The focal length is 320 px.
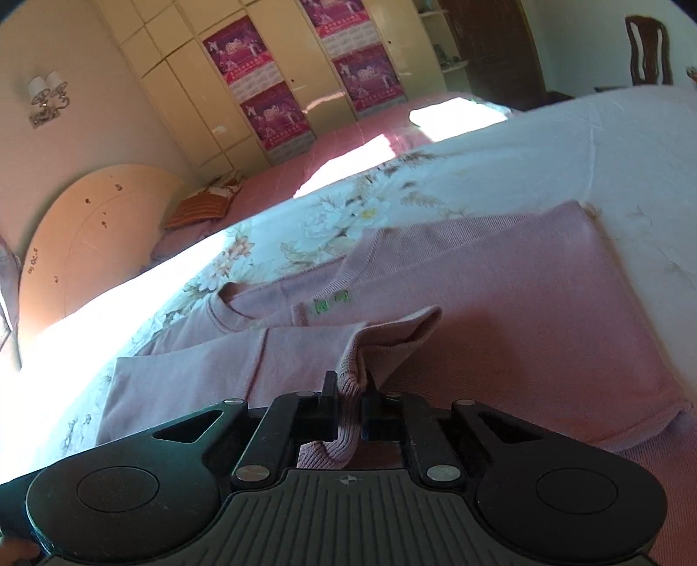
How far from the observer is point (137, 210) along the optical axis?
1488mm

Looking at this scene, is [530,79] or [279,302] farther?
[530,79]

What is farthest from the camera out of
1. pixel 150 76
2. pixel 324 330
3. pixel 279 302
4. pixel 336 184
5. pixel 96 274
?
pixel 150 76

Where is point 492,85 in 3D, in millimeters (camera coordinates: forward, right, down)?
(2205, 1260, -1908)

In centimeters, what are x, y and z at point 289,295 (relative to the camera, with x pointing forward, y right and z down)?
(28.4, -5.3, -0.5)

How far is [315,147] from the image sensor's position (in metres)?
1.63

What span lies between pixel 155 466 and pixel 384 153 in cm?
122.1

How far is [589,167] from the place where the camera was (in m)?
0.23

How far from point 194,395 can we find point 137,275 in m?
1.51

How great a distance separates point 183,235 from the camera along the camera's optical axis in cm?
151.3

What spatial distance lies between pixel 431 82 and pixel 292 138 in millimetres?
1116

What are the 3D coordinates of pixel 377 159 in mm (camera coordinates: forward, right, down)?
(1090, 101, -510)

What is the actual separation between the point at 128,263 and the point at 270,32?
1.75 m

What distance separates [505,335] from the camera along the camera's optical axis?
0.554 ft

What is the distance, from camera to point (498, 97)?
228.4cm

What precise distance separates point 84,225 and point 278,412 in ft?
5.35

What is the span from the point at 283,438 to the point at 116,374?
374mm

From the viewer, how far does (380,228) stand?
287 mm

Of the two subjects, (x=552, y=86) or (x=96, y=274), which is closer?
(x=96, y=274)

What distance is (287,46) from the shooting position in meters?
1.69

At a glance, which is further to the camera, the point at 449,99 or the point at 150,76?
the point at 150,76

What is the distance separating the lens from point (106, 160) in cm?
134.5

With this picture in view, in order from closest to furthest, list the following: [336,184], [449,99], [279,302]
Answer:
[279,302] < [336,184] < [449,99]
